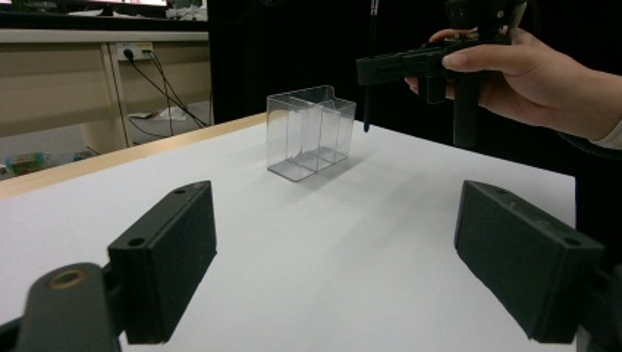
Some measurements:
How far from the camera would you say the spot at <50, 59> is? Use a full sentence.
The distance from the camera to the spot at <50, 59> is 121.5 cm.
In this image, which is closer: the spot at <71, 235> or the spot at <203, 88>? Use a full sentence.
Checking the spot at <71, 235> against the spot at <203, 88>, the one with less depth is the spot at <71, 235>.
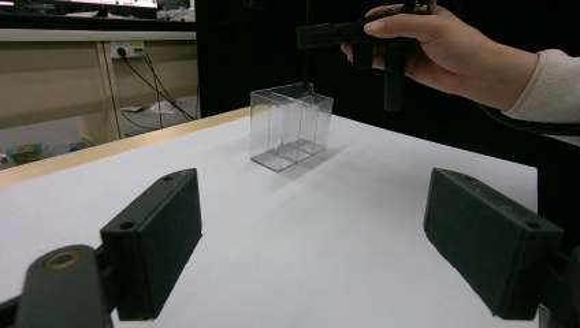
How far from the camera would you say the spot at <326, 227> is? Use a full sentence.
The distance from the camera to the spot at <326, 227> is 32.1 cm.
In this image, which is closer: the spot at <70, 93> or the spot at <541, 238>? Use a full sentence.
Checking the spot at <70, 93> against the spot at <541, 238>, the one with less depth is the spot at <541, 238>.
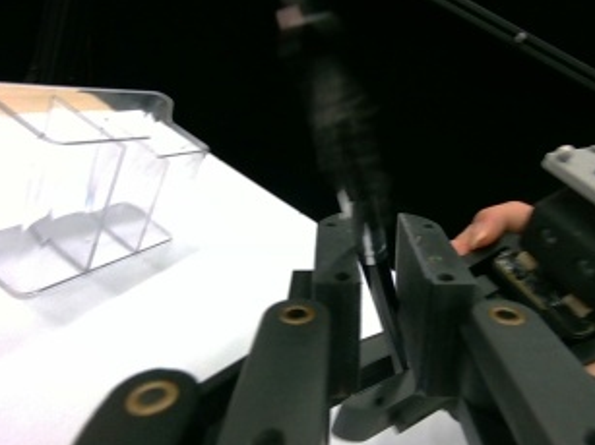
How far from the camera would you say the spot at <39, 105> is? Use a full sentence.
The distance from the camera to the spot at <39, 105> is 25.3 cm.
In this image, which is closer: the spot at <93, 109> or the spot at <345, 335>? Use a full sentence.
Checking the spot at <93, 109> against the spot at <345, 335>, the one with less depth is the spot at <345, 335>.
